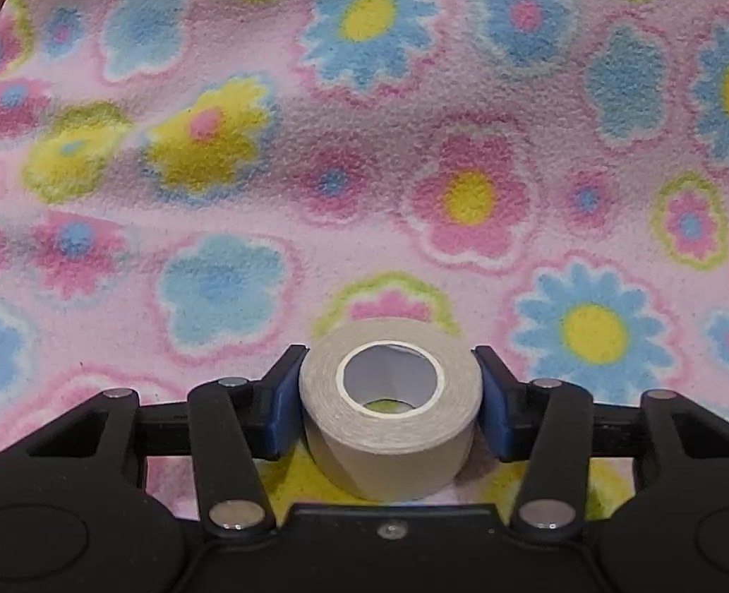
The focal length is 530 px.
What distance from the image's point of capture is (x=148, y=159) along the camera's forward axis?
0.203 meters

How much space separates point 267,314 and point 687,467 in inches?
5.55

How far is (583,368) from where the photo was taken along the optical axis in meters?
0.167

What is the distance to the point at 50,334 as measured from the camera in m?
0.163

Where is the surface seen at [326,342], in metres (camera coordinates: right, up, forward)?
(-0.010, -0.012, 0.139)

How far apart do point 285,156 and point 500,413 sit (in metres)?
0.141

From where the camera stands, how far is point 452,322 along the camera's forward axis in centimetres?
18.3

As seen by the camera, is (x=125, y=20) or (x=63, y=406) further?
(x=125, y=20)

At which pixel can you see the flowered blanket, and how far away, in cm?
(390, 73), 20.2 cm

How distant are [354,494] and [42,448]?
0.078 m

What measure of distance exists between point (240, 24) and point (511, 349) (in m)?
0.187

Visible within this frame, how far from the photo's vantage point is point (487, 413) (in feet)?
0.406

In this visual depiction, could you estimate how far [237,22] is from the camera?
21.8cm

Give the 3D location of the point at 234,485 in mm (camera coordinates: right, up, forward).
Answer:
(-19, -27, 71)

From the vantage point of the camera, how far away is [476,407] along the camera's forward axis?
12.3 centimetres

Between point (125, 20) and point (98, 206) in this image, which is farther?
point (125, 20)

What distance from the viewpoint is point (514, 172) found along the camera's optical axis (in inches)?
8.51

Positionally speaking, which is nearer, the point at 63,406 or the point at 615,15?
the point at 63,406
